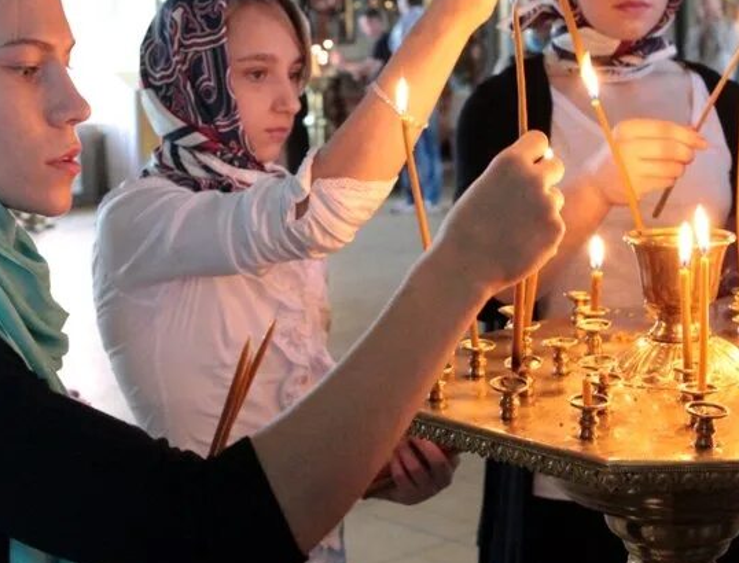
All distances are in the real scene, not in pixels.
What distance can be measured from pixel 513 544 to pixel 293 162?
446 inches

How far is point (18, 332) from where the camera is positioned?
1.42m

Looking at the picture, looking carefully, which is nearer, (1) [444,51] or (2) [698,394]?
(2) [698,394]

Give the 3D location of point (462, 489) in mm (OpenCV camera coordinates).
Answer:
(334, 748, 5350)

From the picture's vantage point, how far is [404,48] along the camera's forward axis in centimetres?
201

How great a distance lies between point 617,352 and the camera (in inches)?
76.1

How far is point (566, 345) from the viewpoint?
187 centimetres

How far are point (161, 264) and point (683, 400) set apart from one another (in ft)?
2.57

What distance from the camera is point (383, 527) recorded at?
4867 mm

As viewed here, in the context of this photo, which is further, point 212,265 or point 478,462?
point 478,462

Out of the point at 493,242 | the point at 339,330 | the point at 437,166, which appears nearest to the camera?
the point at 493,242

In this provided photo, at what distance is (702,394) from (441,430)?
293 millimetres

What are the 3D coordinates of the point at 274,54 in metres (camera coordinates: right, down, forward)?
(-0.14, -0.34, 2.21)

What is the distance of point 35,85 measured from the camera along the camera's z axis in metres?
1.40

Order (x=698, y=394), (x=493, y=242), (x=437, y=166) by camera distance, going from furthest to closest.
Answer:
1. (x=437, y=166)
2. (x=698, y=394)
3. (x=493, y=242)

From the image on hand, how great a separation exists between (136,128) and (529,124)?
39.7 ft

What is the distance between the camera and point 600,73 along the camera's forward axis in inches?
97.1

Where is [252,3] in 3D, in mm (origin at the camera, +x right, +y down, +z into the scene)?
(-174, -412, 2202)

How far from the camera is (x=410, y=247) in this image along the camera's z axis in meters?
11.3

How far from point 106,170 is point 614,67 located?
12.7 m

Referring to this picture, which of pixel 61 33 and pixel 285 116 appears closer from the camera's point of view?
pixel 61 33

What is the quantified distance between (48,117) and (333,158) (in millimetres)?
664

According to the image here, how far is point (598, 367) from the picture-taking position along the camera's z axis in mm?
1814
